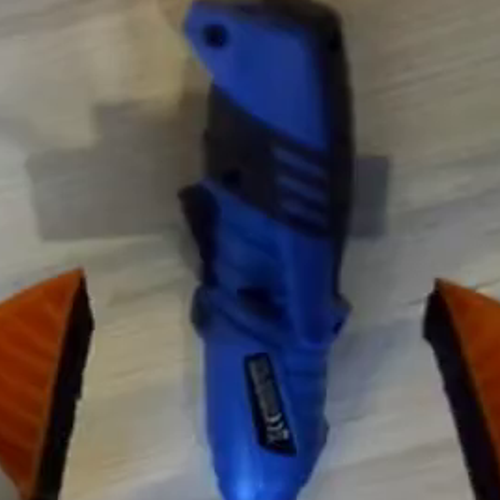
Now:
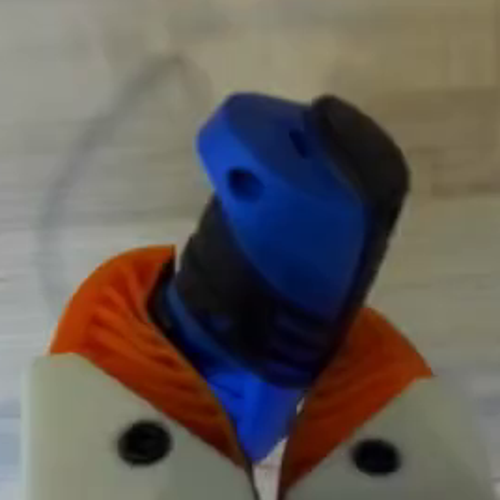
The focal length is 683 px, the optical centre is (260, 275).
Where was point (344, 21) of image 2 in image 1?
out of view
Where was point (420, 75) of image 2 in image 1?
out of view
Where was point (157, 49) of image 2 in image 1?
out of view
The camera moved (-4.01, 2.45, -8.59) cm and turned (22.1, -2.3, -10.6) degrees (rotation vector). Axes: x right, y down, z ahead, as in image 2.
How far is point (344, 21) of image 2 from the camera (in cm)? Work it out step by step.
In image 1: out of view, so can't triangulate
Depth by eye ≈ 28.2 cm
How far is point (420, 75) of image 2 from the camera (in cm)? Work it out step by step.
In image 1: out of view, so can't triangulate
Depth by eye ≈ 28.8 cm
